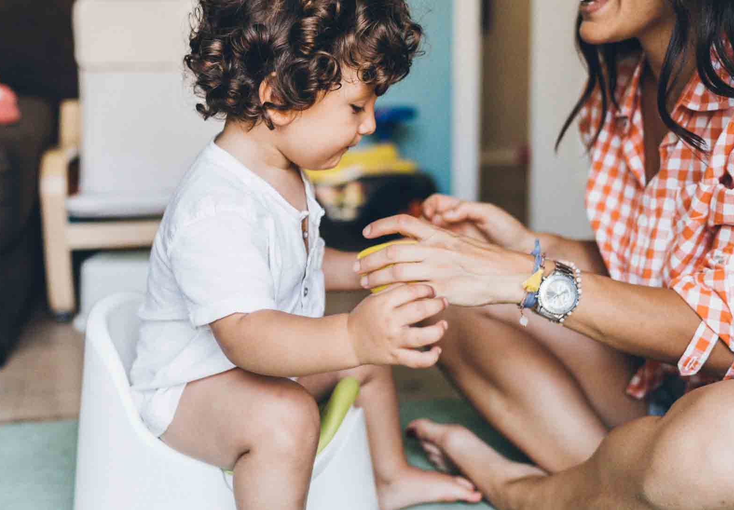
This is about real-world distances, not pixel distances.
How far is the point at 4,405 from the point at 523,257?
3.67 ft

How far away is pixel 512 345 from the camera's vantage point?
1.25m

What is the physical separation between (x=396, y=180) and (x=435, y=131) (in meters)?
0.37

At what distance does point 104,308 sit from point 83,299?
107 cm

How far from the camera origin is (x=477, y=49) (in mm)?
2887

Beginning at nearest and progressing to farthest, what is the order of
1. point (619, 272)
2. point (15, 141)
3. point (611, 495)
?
point (611, 495), point (619, 272), point (15, 141)

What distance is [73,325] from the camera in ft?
7.33

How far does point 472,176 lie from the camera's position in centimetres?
294

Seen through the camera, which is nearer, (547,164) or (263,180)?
(263,180)

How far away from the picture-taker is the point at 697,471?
2.90 ft

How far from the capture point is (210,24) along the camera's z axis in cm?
102

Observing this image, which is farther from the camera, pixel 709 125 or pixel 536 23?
pixel 536 23

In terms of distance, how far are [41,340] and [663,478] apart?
1.62 m

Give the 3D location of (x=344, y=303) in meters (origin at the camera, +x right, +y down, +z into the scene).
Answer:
(-0.06, 0.13, 2.32)

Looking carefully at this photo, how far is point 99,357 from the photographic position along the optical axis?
106 centimetres

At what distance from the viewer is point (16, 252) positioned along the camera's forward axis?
2.07 metres

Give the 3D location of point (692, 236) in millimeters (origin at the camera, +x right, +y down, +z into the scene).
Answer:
(406, -23, 1095)

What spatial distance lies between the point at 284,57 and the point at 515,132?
411 centimetres

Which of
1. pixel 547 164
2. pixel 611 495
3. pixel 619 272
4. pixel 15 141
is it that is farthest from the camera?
pixel 547 164

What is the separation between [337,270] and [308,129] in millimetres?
264

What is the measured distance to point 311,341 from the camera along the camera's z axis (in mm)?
876

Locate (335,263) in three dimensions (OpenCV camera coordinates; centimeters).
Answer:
(-4, 1, 122)
